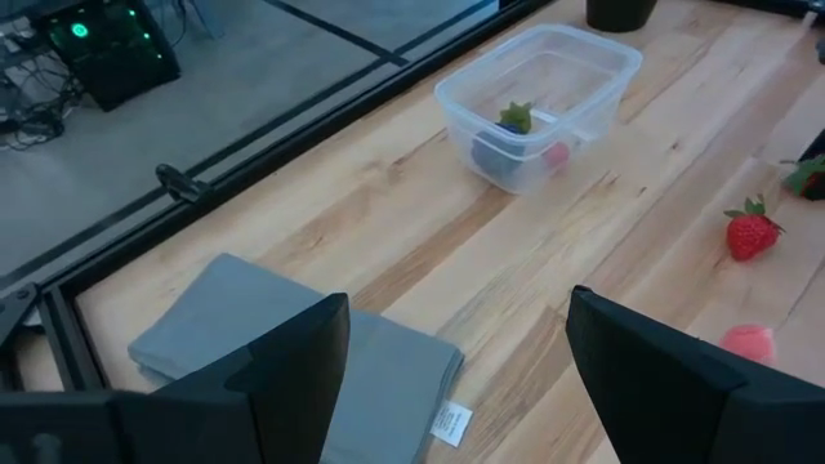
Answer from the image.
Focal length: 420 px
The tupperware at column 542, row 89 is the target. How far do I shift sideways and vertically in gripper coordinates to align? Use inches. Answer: right 5 / up 2
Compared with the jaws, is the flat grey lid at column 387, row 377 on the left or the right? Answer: left
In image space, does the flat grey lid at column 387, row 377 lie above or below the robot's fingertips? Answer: below
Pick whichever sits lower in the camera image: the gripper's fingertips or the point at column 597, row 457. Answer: the point at column 597, row 457
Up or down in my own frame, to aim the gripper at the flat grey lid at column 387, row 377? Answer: down
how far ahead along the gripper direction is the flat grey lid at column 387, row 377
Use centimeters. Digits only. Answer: 14
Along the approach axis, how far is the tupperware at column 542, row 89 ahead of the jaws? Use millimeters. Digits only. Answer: 406
